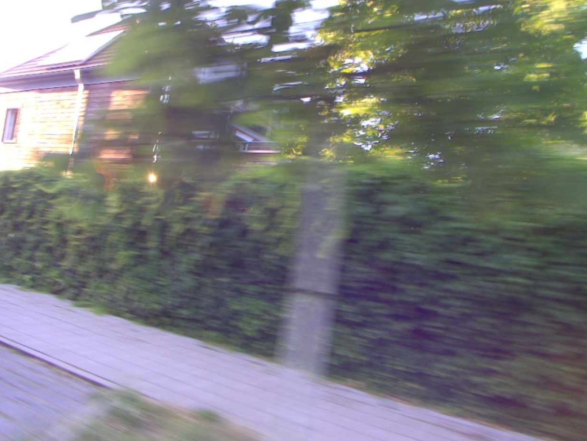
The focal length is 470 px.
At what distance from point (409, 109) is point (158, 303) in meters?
6.12

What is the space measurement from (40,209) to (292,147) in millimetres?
7630

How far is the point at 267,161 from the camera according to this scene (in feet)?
11.2

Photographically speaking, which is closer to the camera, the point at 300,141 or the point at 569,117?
the point at 569,117

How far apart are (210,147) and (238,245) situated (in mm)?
4496

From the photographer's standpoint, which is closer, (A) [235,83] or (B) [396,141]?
(A) [235,83]

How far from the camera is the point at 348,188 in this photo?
5.64m

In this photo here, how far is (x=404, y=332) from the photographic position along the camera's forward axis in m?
5.61

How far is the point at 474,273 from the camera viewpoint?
16.9 feet

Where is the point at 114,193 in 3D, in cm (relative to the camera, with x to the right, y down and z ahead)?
(-105, -15, 270)

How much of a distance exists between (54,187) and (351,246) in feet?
22.0

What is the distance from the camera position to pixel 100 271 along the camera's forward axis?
8.21 m

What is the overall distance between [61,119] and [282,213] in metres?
11.7

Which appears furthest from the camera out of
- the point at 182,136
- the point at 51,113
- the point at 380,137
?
the point at 51,113

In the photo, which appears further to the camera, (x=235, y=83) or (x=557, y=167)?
(x=557, y=167)

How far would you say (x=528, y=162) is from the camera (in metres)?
2.34

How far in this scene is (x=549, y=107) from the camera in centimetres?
200

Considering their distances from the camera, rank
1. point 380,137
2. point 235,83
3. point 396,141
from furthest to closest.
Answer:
point 380,137, point 396,141, point 235,83

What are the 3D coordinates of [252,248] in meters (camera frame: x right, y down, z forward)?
(-0.59, 0.39, 6.64)

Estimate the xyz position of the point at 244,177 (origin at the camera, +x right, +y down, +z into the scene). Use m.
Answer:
(-0.31, -0.25, 2.87)

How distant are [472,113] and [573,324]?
11.4 ft

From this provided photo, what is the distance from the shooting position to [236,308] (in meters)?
6.64

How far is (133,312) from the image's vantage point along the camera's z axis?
7.65m
